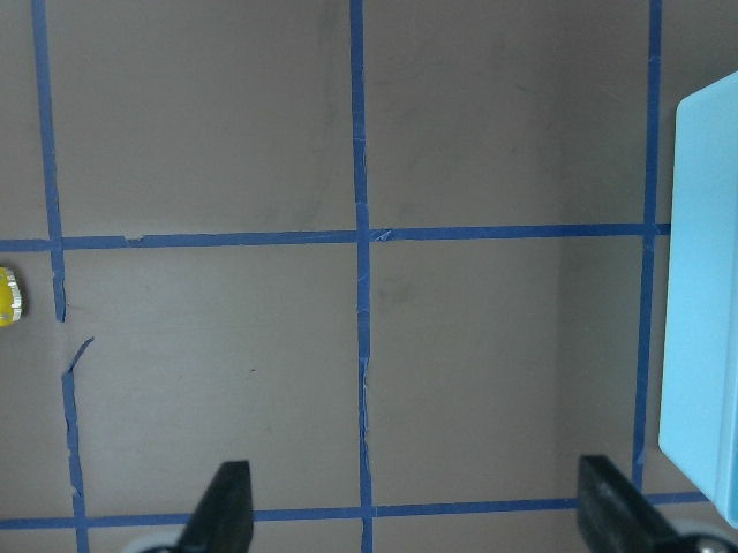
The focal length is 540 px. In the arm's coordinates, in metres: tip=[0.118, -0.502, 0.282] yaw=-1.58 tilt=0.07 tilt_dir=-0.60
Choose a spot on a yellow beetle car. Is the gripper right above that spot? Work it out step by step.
Yellow beetle car: pixel (12, 302)
Going straight down, the gripper lands at: (374, 326)
Offset right in the image ~ -0.286 m
Offset up in the image ~ 0.028 m
Image right, in the arm's axes = (cos(yaw), sin(yaw)) = (cos(-1.58), sin(-1.58)) = (-0.009, -1.000)
Image up, in the arm's axes = (-sin(yaw), cos(yaw)) = (1.000, -0.009)
Move = offset right * image right + offset up * image up = -0.286 * (-0.009, -1.000) + 0.028 * (1.000, -0.009) = (0.031, 0.286) m
Target = tip + move = (0.118, -0.502) + (0.031, 0.286) = (0.149, -0.216) m
Distance to move = sqrt(0.031**2 + 0.286**2) = 0.288 m
Lined up (within 0.02 m)? 0.288 >= 0.02, so no
